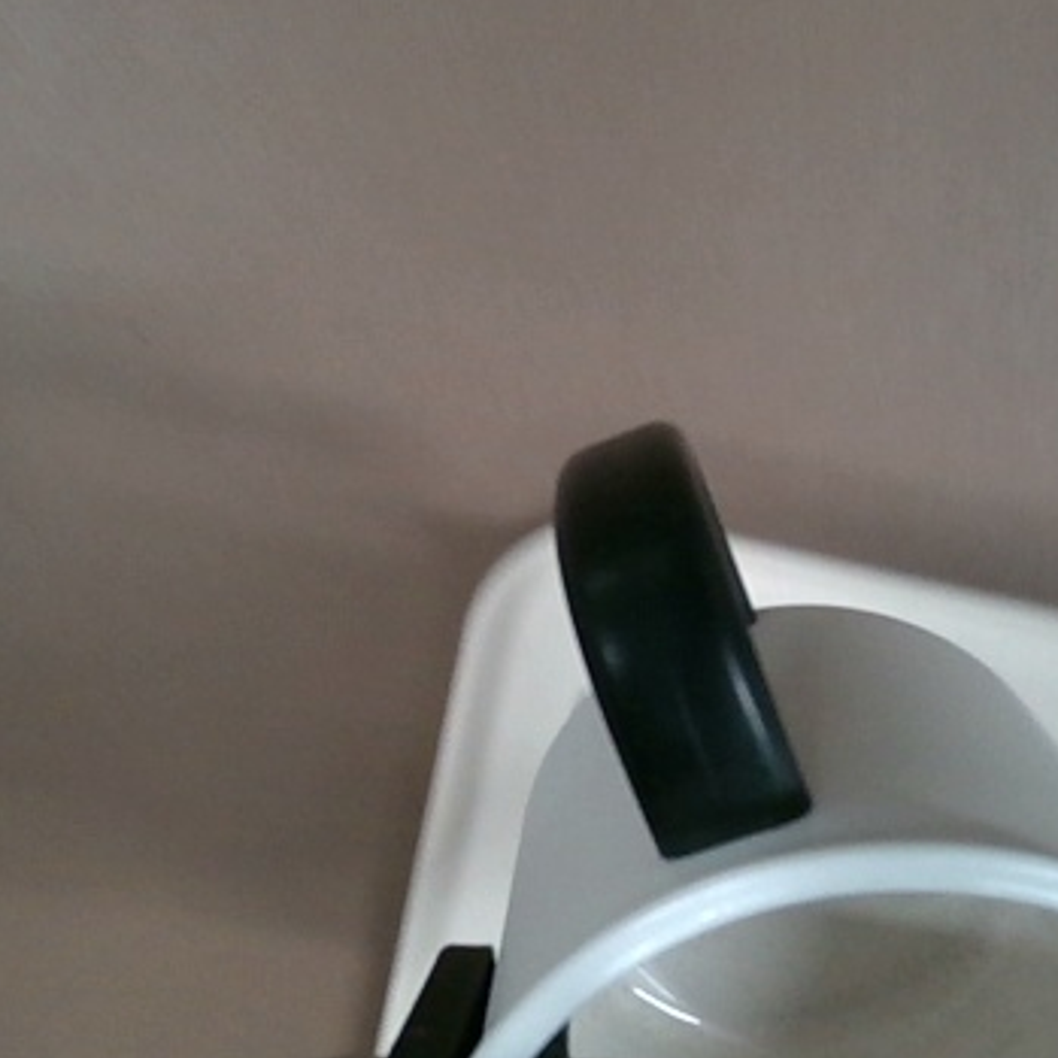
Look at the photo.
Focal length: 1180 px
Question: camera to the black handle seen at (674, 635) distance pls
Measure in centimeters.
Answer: 11.2 cm

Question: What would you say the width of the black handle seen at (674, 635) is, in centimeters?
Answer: 1.7 cm

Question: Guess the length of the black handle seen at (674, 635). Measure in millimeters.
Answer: 43 mm

